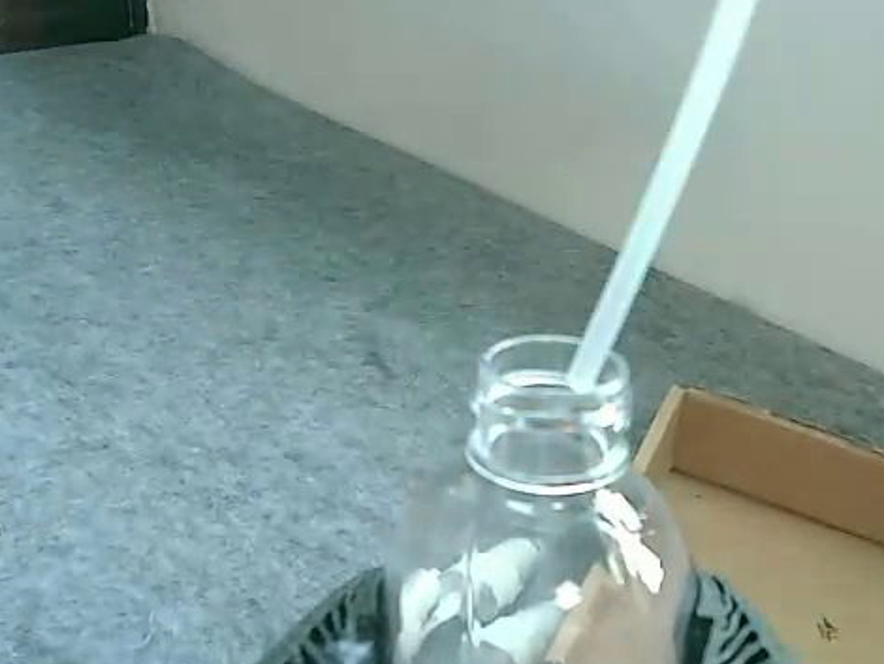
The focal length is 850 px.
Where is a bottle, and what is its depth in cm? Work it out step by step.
Position in the image: (542, 565)
Edges: (394, 609), (685, 609)
Size in pixels = 685 − 394 = 291 px
True size ≈ 4.0 cm
Depth = focal length × true size / size in pixels = 850 × 4.0 / 291 = 11.7 cm
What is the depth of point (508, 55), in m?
0.501
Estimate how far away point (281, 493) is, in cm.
31.3
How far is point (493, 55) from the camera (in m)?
0.507
